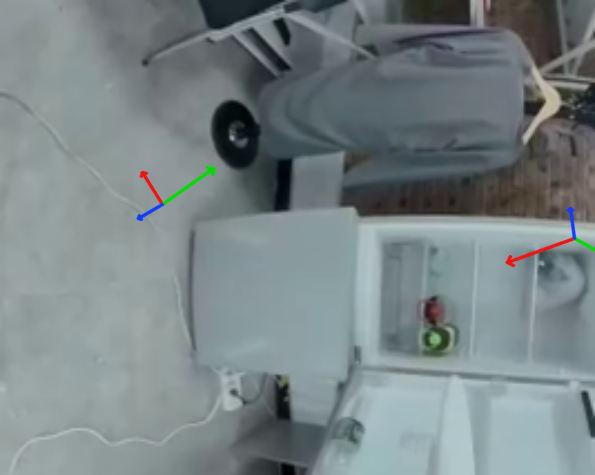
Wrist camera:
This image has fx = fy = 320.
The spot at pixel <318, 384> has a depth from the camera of 154.7 centimetres.
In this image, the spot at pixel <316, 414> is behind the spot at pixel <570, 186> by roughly 37.9 centimetres.
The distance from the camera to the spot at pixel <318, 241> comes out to 101.9 centimetres.
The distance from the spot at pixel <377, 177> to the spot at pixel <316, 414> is 118.0 centimetres.
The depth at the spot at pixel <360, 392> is 77.9 centimetres.
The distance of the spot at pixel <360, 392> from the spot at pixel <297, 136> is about 93.8 centimetres.
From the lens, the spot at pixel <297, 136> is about 129.5 centimetres away.
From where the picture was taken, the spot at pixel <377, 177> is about 113.4 centimetres away.
